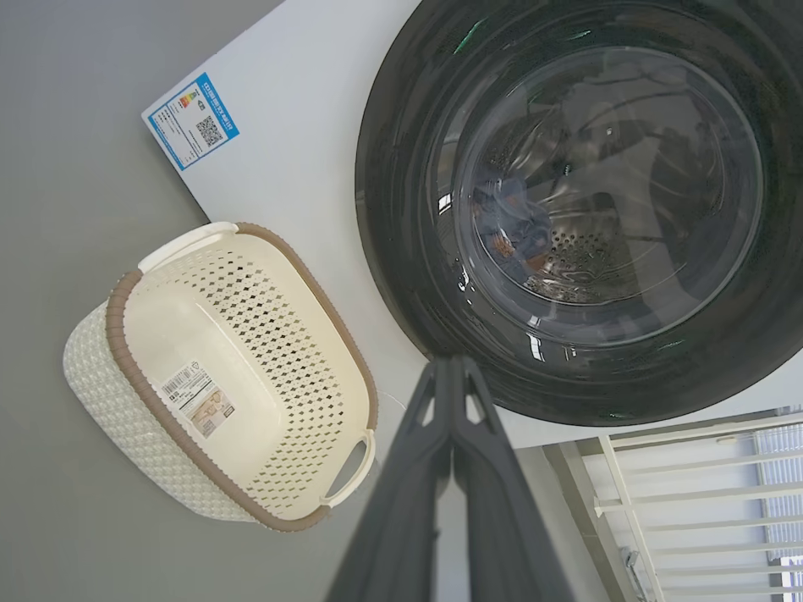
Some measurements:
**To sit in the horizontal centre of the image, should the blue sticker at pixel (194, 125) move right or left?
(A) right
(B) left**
(A) right

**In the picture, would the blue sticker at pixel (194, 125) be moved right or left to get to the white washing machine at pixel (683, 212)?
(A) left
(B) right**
(B) right

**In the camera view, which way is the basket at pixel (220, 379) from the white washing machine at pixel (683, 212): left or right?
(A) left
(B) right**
(A) left

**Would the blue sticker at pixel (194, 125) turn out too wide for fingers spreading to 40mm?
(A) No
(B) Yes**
(B) Yes

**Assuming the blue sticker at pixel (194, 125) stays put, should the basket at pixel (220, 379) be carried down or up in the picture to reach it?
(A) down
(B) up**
(B) up

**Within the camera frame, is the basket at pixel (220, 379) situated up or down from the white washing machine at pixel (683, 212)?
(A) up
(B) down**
(B) down

